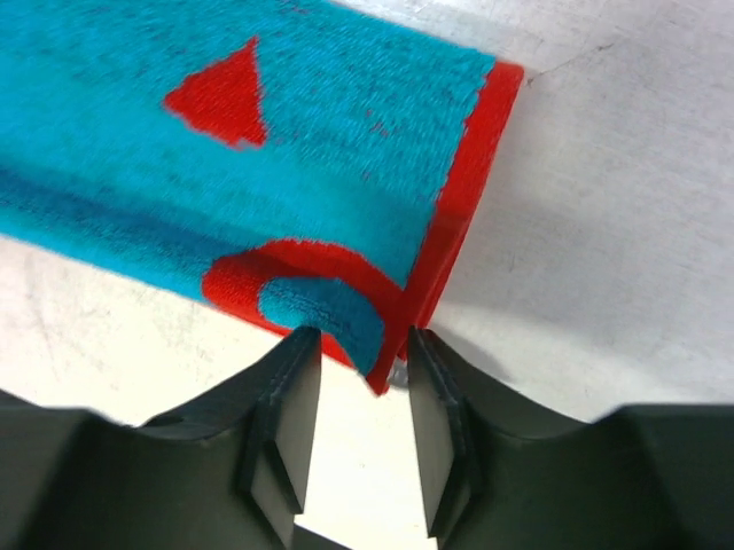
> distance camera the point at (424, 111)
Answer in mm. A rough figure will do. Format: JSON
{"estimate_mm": 117}
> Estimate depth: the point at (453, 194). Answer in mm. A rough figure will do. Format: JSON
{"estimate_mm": 123}
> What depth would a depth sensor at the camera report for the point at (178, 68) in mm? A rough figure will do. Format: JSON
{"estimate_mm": 127}
